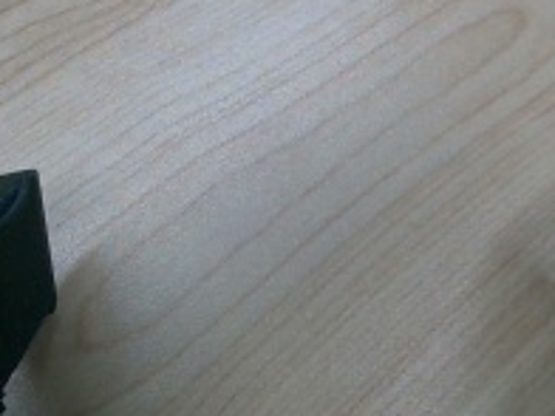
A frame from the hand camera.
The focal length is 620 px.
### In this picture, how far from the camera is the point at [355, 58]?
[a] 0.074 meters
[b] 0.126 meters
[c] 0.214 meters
[b]

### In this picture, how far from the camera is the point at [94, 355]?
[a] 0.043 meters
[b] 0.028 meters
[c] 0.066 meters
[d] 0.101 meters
[d]

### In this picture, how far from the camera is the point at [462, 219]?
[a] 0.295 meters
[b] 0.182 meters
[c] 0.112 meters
[c]

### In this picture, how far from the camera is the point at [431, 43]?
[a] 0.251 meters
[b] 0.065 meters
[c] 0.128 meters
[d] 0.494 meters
[c]

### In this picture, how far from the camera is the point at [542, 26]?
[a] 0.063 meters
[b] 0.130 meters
[b]

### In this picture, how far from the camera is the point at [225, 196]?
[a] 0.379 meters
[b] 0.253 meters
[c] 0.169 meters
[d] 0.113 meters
[d]

